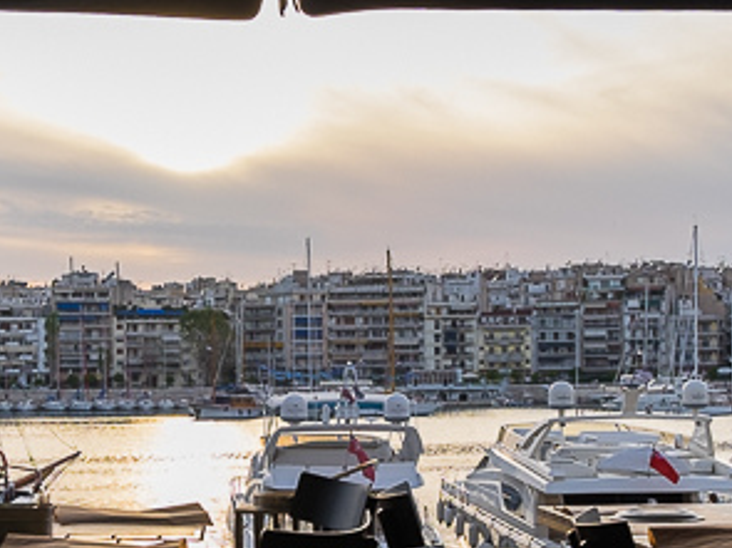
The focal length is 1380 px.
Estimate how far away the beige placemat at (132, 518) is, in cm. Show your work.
Edge pixels: (54, 509), (211, 520)
Actual size: about 39.4 cm
Apparent size = sqrt((211 - 54)^2 + (520 - 509)^2) = 157 px
Distance from the camera = focal length * actual size / apparent size = 1380 * 39.4 / 157 = 346.3 cm
